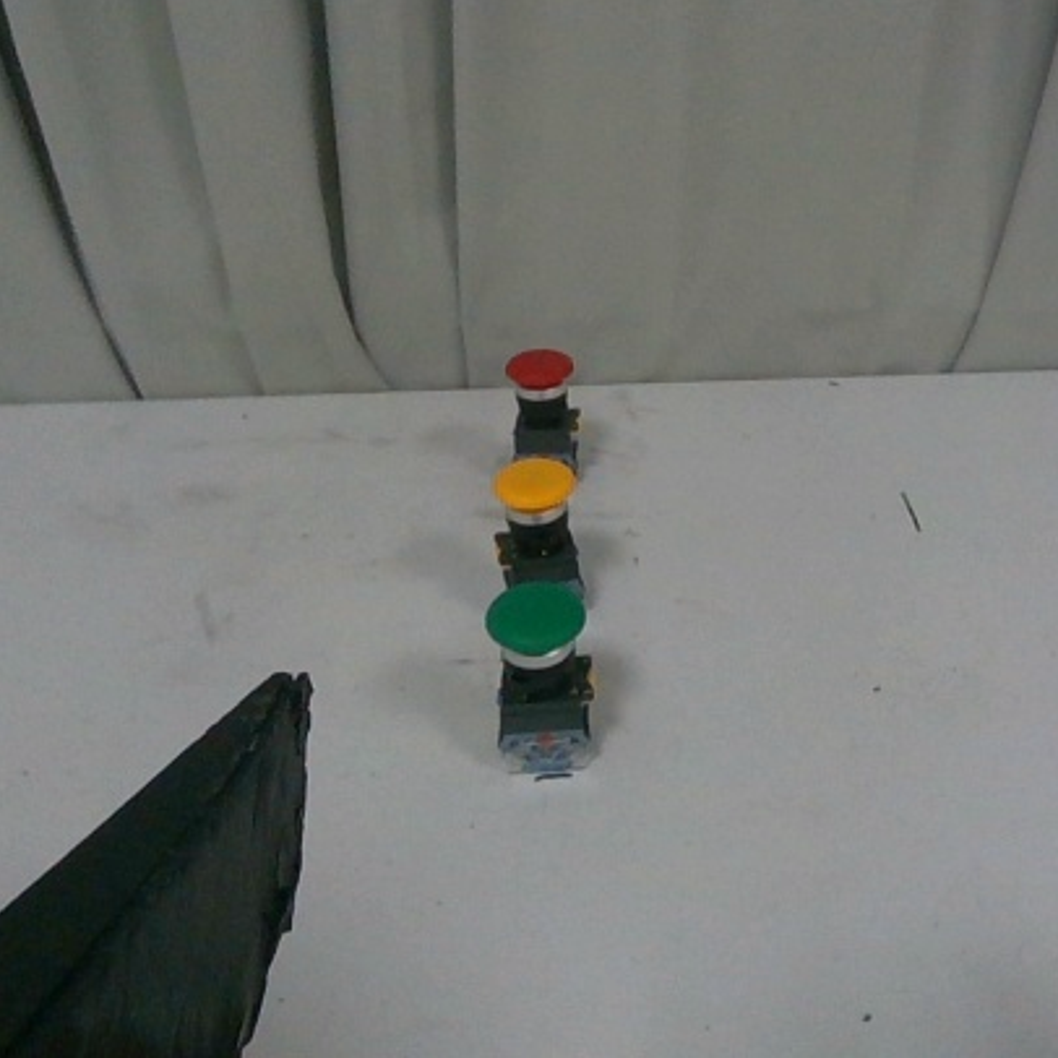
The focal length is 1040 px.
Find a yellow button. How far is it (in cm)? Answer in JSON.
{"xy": [532, 486], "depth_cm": 47.8}
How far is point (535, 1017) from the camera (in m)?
0.341
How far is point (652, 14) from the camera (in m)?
0.564
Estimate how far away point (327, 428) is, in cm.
68.0
